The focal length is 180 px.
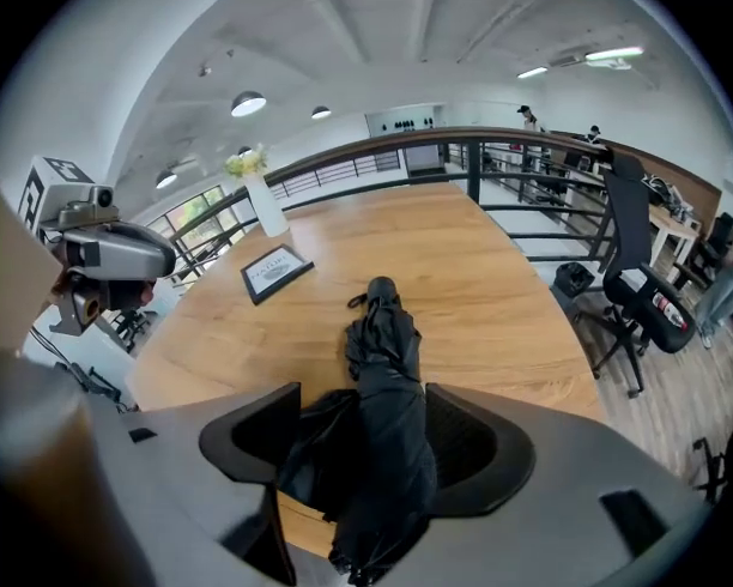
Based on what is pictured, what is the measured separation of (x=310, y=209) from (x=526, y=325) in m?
0.874

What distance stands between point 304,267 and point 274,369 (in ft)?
0.741

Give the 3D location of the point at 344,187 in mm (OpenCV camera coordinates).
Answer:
(-748, -3600, 5620)

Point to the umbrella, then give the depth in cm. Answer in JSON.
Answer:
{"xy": [385, 346], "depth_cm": 15.9}

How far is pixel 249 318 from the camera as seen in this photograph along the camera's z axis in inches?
12.51

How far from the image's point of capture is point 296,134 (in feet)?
14.824

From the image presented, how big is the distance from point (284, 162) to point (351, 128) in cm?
254.4

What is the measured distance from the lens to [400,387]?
134 millimetres

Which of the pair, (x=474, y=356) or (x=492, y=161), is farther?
(x=492, y=161)

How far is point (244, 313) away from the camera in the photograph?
0.333 meters

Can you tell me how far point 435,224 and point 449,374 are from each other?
0.362 m

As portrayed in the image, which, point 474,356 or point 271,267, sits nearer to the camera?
point 474,356

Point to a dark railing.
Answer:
(462, 150)

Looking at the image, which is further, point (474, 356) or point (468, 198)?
point (468, 198)

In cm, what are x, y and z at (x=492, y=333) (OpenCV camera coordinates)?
(15.5, 4.9, 19.4)

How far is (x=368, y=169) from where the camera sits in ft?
18.198

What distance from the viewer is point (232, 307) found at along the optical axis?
359 mm

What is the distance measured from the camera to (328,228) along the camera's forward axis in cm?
54.3

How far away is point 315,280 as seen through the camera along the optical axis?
0.352m
